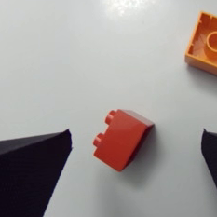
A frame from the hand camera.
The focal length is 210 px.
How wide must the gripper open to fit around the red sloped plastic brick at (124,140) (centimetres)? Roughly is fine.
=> 2 centimetres
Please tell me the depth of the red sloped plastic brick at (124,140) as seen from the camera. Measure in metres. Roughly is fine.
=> 0.11 metres
